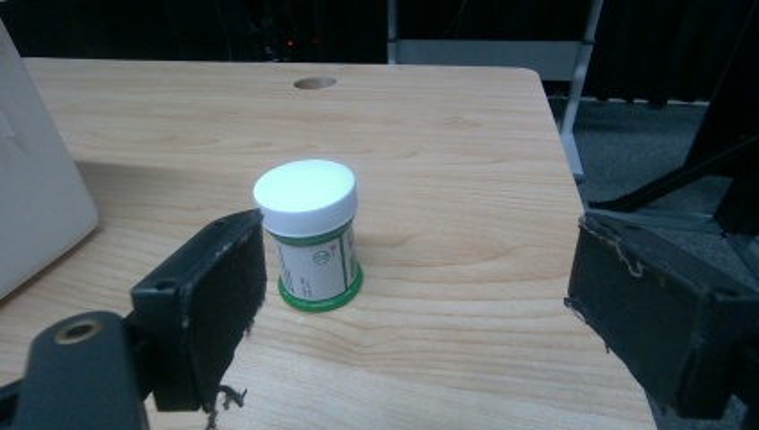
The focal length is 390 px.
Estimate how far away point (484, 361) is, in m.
0.144
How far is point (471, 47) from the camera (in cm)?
155.1
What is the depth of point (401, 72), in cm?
45.7
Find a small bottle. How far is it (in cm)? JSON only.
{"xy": [305, 192], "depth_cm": 14.7}
